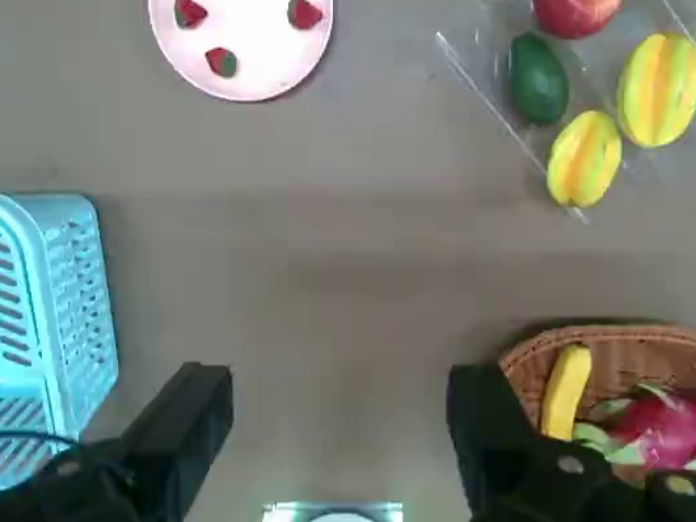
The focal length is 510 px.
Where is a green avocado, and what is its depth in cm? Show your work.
Location: (538, 78)
Endpoints: (538, 34), (538, 125)
Size in the image = 125 − 34 = 91 px
Actual size ≈ 9.2 cm
Distance from the camera = focal length × actual size ÷ size in the image = 510 × 9.2 ÷ 91 = 51.6 cm
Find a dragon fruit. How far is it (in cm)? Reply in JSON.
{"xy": [667, 428], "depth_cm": 59.9}
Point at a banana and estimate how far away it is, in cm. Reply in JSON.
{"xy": [562, 391], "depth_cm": 62.2}
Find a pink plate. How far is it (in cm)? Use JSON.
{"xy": [241, 4], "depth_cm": 55.9}
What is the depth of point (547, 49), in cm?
51.7
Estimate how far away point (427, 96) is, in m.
0.591
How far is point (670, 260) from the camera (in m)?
0.645
